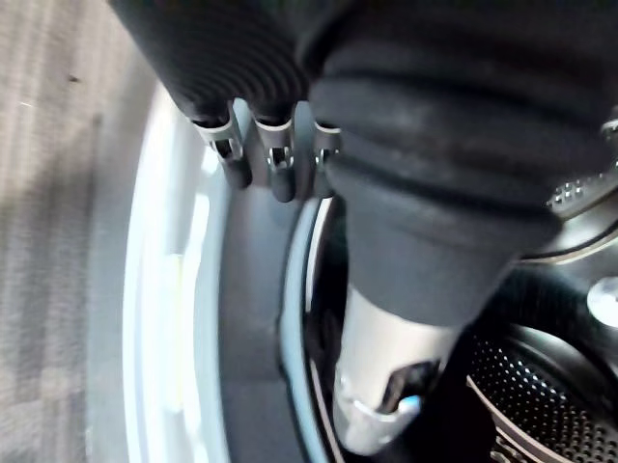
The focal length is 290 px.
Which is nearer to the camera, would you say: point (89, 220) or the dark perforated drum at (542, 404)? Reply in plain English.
Between point (89, 220) and the dark perforated drum at (542, 404), the one more in the foreground is point (89, 220).
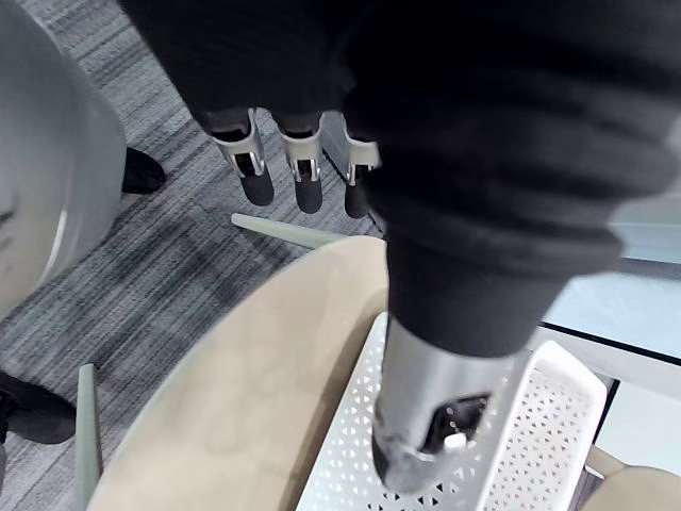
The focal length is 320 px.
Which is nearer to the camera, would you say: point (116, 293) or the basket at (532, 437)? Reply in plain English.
Between point (116, 293) and the basket at (532, 437), the one more in the foreground is the basket at (532, 437).
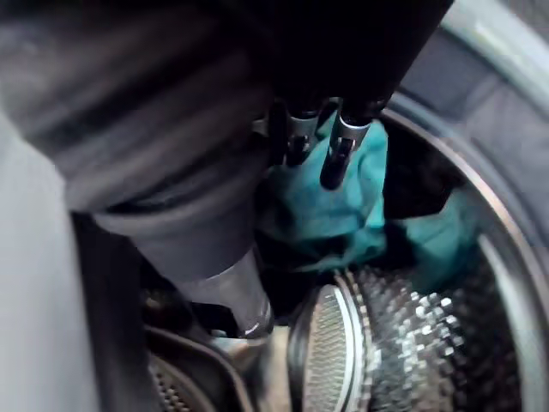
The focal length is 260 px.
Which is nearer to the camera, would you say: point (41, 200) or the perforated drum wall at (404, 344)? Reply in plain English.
Between point (41, 200) and the perforated drum wall at (404, 344), the one more in the foreground is point (41, 200).
